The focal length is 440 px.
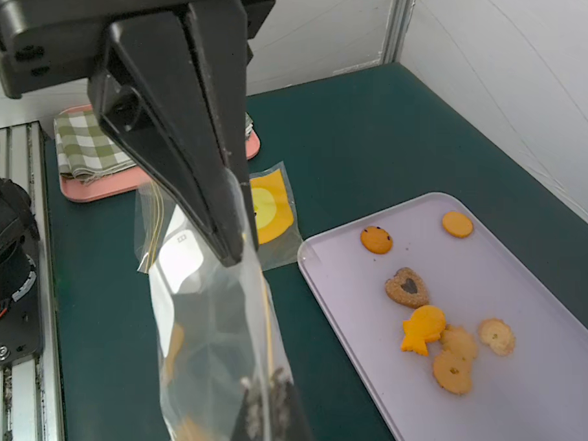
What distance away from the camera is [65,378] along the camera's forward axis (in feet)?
1.52

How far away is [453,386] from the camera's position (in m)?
0.51

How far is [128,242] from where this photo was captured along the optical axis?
579mm

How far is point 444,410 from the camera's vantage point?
49.1 centimetres

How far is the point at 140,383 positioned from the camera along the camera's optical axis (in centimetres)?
47.0

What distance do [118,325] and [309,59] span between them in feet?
2.04

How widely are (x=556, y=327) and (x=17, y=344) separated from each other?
24.55 inches

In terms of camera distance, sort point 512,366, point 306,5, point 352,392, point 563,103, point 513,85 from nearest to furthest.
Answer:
point 352,392, point 512,366, point 563,103, point 513,85, point 306,5

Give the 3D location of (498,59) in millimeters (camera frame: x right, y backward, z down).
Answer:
(354, -758, -263)

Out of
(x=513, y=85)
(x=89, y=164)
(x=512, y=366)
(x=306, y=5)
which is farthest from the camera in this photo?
(x=306, y=5)

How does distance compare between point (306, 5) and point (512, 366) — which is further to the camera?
point (306, 5)

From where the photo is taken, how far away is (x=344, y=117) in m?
0.82

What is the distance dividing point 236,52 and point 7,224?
38.7cm

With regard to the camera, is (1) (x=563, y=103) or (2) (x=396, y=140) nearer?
(1) (x=563, y=103)

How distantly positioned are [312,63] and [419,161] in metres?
0.31

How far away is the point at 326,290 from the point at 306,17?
0.52 meters

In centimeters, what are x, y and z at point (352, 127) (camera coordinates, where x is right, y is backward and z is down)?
(10.7, -80.1, -16.3)

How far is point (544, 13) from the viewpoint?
66.0 cm

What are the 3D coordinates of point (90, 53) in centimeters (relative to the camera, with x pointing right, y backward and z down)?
(-7.0, -14.1, -5.4)

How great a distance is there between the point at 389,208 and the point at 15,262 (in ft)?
1.64

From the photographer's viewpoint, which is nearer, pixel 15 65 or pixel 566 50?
pixel 15 65

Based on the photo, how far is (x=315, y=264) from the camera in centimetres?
59.0

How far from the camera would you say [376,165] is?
0.74 m
